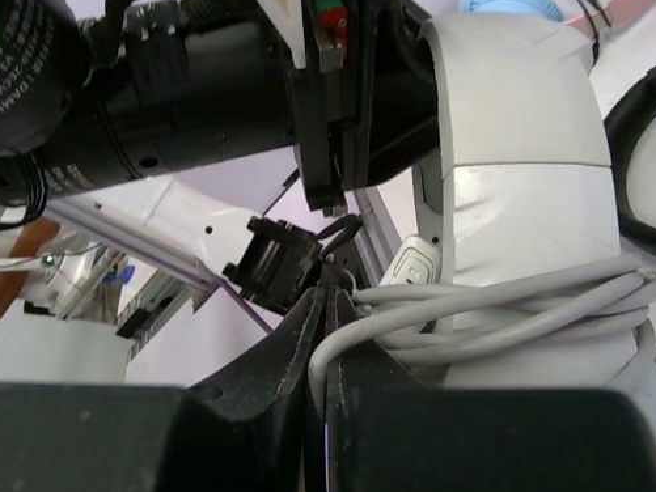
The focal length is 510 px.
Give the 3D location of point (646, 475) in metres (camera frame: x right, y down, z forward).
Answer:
(0.020, 0.015, 0.031)

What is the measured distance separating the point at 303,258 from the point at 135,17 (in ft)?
1.093

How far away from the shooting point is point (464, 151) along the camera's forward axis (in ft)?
0.455

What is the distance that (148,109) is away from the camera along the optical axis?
16.3 centimetres

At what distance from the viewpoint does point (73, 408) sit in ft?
0.113

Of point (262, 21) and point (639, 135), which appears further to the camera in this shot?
point (639, 135)

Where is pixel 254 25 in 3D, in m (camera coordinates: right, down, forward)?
(-0.023, -0.070, 0.162)

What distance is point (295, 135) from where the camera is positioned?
18.0 cm

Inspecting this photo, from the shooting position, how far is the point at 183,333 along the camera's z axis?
2.886ft

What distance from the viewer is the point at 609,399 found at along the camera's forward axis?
3.5cm

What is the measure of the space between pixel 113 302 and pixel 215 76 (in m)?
1.495

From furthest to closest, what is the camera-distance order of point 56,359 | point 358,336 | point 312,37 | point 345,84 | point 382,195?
1. point 56,359
2. point 382,195
3. point 345,84
4. point 312,37
5. point 358,336

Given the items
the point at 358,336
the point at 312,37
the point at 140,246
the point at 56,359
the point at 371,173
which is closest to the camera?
the point at 358,336

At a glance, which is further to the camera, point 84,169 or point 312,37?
point 84,169

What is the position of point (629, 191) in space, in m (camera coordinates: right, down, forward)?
(0.221, -0.040, 0.365)

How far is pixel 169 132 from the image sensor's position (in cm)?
16.9

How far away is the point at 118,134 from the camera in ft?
0.544

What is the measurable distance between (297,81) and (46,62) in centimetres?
6.3

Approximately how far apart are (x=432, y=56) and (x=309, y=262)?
1.083 feet

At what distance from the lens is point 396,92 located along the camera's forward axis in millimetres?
187

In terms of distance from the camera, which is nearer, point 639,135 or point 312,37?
point 312,37

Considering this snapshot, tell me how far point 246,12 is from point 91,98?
5.5 cm

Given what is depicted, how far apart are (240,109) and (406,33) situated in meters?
0.058
